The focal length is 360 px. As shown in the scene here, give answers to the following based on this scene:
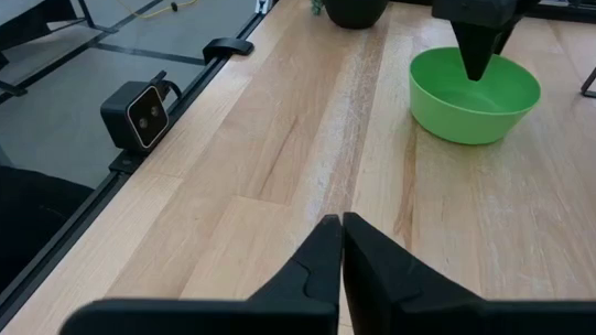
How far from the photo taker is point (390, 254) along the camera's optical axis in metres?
0.076

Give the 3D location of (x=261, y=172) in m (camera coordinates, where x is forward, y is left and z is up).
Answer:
(0.298, 0.030, -0.004)

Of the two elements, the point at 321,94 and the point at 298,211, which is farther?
the point at 321,94

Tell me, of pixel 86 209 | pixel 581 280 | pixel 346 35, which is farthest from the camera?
pixel 346 35

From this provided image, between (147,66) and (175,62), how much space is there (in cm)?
14.4

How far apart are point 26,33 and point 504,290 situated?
2.426m

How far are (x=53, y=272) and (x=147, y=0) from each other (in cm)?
254.7

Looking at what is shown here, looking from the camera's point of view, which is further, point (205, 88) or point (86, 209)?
point (205, 88)

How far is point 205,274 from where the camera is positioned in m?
0.233

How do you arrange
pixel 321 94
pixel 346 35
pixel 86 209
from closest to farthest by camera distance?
pixel 86 209 → pixel 321 94 → pixel 346 35

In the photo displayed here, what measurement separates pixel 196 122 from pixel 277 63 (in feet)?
0.445

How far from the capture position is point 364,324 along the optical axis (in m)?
0.079

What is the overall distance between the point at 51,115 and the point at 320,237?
184.0 cm

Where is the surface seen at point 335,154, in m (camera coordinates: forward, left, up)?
(0.315, -0.033, 0.011)

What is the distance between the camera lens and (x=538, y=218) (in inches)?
10.57

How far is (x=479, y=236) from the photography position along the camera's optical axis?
0.258 meters

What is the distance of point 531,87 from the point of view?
1.046 feet

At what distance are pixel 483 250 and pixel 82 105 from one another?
1.776 meters

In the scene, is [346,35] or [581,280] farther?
[346,35]

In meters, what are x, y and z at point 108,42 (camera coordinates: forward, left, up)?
(2.004, 1.079, 0.712)

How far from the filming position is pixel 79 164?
133.1 centimetres

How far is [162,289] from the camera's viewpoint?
22.6 centimetres

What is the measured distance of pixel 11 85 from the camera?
1695 mm
